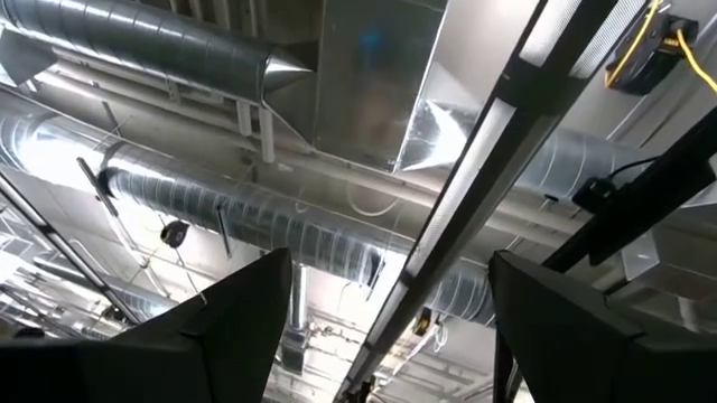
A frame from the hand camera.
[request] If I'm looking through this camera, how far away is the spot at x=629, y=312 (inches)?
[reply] Approx. 2.6 inches.
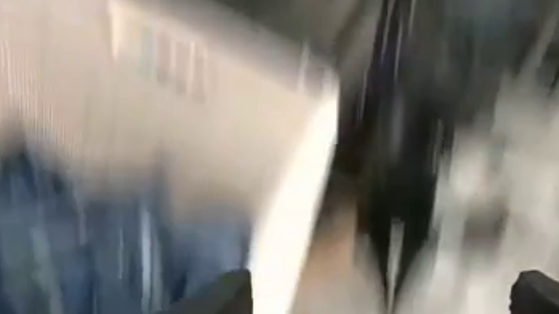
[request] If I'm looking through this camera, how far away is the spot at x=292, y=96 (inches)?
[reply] Approx. 15.5 inches.
